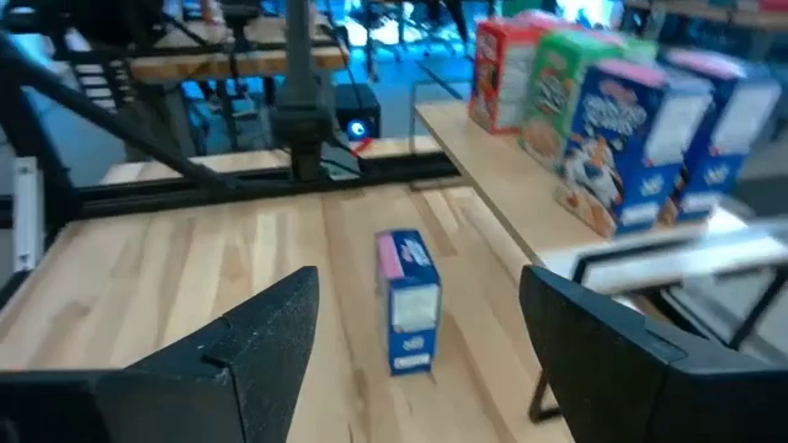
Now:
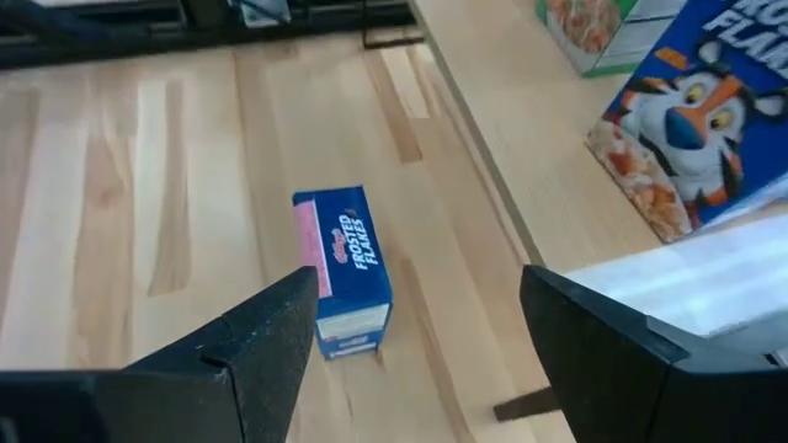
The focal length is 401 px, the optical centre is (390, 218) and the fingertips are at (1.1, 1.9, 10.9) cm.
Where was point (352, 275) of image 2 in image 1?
[415, 268]
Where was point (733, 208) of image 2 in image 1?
[629, 204]
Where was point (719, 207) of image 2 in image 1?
[620, 203]
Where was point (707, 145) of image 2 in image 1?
[604, 173]
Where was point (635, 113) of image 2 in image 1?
[571, 170]
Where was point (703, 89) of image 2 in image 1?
[593, 147]
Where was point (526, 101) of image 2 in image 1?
[520, 187]
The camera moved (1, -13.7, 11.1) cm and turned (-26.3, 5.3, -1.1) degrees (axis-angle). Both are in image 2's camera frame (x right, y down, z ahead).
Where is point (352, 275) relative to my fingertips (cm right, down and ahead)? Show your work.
In image 1: (415, 268)
Lens distortion: small
Corrected for the turn = (415, 268) rotated by (26.3, -5.3, 1.1) degrees = (378, 78)
Shift in y = 78 - 275 = -197 px
Pixels from centre = 78 - 218 = -140 px
Depth = (focal length * move down - pixels from centre * move ahead) / shift = (401 * (-13.7) - (-140) * 11.1) / (-197) = (-5493.7 - (-1554)) / (-197) = -3939.7 / (-197) = 20.0 cm
Right of the camera = (x - centre x) * depth / focal length = (352 - 390) * 20.0 / 401 = -1.9 cm
Down from the camera = (y - centre y) * depth / focal length = (275 - 218) * 20.0 / 401 = 2.8 cm
Offset = (right, down, depth) - fingertips = (-1.9, 2.8, 20.0) - (1.1, 1.9, 10.9) = (-3.0, 0.9, 9.1) cm
Between the fingers? no
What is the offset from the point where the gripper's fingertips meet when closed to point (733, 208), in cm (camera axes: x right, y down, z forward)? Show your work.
In image 1: (629, 204)
Lens distortion: small
Corrected for the turn = (629, 204) rotated by (26.3, -5.3, 1.1) degrees = (609, 13)
Shift in y = 13 - 208 = -195 px
Pixels from centre = 13 - 218 = -205 px
Depth = (focal length * move down - pixels from centre * move ahead) / shift = (401 * (-13.7) - (-205) * 11.1) / (-195) = (-5493.7 - (-2275.5)) / (-195) = -3218.2 / (-195) = 16.5 cm
Right of the camera ~ 14.3 cm
Down from the camera ~ -0.4 cm
Offset = (right, down, depth) - fingertips = (14.3, -0.4, 16.5) - (1.1, 1.9, 10.9) = (13.2, -2.3, 5.6) cm
Between the fingers? no
